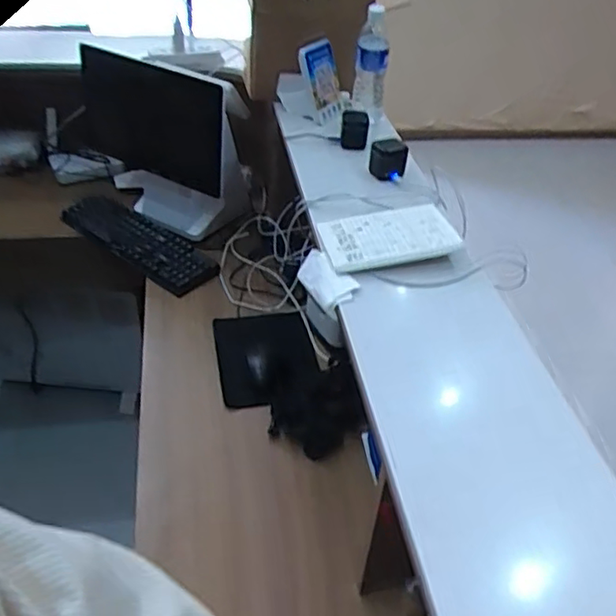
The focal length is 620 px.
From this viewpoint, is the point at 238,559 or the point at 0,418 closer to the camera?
the point at 238,559

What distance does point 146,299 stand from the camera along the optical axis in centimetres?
125.4

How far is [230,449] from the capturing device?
1.014 m

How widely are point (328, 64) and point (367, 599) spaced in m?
0.930

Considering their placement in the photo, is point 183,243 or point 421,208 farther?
point 183,243

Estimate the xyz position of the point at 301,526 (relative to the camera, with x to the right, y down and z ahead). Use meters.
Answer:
(-0.010, 0.339, 0.961)

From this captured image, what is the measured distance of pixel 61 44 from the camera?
128.3 centimetres

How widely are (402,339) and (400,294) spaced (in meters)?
0.081

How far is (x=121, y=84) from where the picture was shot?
1.275 metres

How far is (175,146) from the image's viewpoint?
1363 mm

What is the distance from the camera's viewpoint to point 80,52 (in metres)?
1.258

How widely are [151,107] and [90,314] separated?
639 mm

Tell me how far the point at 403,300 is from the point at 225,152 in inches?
27.98

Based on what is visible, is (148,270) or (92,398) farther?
(92,398)

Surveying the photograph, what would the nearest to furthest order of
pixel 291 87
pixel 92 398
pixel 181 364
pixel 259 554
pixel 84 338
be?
1. pixel 259 554
2. pixel 181 364
3. pixel 291 87
4. pixel 84 338
5. pixel 92 398

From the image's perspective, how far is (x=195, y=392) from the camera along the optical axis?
105.3 centimetres

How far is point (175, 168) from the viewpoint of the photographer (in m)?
1.423

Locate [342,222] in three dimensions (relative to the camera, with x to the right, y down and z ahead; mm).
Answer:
(53, -129, 936)

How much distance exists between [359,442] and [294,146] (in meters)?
0.549

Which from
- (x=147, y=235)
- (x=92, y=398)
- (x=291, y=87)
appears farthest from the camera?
(x=92, y=398)

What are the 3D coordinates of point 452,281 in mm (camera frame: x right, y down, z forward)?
(202, -37, 864)

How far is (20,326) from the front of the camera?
1.752 m

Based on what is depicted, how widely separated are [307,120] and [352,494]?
71.2 centimetres
